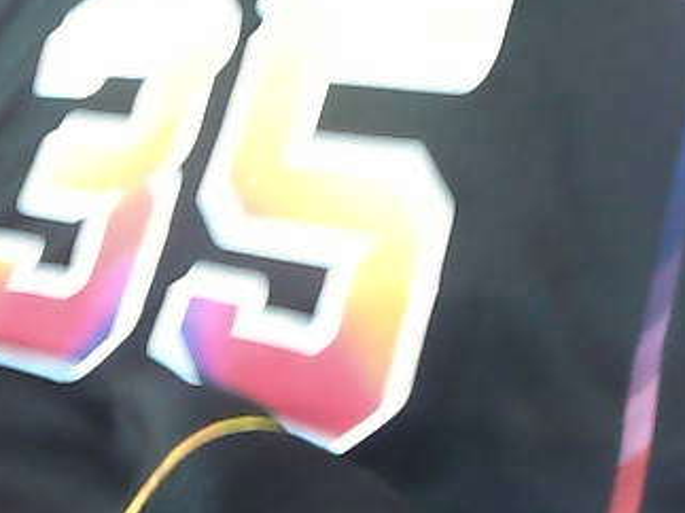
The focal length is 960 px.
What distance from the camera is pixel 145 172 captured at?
395 millimetres

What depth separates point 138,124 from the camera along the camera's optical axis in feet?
1.327

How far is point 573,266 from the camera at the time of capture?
305mm

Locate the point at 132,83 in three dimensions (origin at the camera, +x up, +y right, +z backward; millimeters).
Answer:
(75, -91, -414)

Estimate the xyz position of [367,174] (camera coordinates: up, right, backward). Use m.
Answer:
(0.030, 0.009, -0.348)

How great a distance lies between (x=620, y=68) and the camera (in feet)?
1.042

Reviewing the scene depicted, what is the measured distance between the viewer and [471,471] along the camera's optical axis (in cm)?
30.0

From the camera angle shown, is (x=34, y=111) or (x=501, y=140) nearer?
(x=501, y=140)

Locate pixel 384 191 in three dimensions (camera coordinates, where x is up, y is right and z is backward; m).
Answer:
(0.023, 0.015, -0.343)

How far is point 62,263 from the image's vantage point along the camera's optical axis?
0.400 meters

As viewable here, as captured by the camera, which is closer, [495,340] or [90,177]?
[495,340]

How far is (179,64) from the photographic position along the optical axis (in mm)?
405

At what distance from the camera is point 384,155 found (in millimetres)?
347

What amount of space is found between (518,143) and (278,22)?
12.0 cm

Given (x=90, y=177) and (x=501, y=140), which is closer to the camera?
(x=501, y=140)

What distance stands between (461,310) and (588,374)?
45 millimetres

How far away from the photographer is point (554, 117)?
0.323m

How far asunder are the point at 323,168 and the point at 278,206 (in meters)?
0.022

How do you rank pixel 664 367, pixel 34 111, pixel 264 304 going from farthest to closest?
pixel 34 111 > pixel 264 304 > pixel 664 367

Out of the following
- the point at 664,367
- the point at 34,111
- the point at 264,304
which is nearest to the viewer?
the point at 664,367

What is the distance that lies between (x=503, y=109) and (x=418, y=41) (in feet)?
0.150

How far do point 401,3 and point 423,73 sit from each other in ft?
0.107

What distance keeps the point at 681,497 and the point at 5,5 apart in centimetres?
37.8
